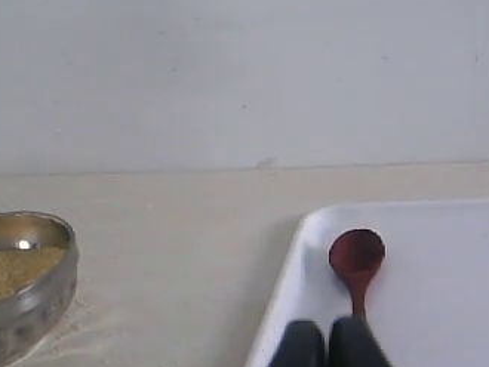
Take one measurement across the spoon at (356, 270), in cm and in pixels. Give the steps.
Real span ≈ 3.4 cm
Edge pixels: (330, 262), (373, 276)
Span in pixels = √((373 - 330)² + (276 - 262)²) = 45 px
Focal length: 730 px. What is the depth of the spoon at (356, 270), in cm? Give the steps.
Depth = focal length × real span / span in pixels = 730 × 3.4 / 45 = 55.2 cm
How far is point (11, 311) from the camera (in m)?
0.443
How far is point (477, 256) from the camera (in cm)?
54.2
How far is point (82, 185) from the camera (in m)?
0.746
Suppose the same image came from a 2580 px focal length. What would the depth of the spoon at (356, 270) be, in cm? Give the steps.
Depth = focal length × real span / span in pixels = 2580 × 3.4 / 45 = 194.9 cm
